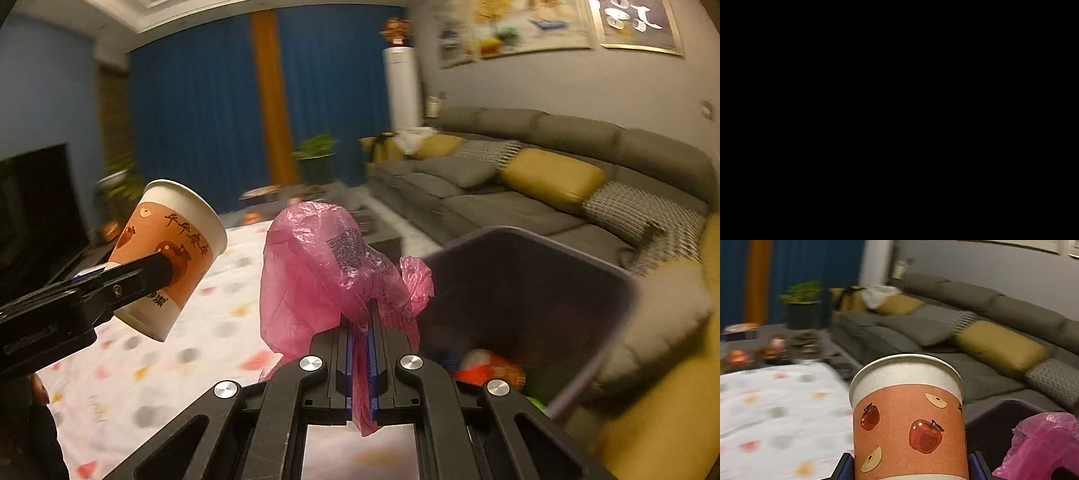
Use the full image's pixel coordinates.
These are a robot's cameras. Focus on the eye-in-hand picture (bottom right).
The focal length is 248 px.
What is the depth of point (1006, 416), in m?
0.433
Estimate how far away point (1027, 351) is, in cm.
148.3
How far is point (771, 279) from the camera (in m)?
2.385
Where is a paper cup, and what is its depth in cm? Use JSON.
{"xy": [908, 446], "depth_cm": 9.8}
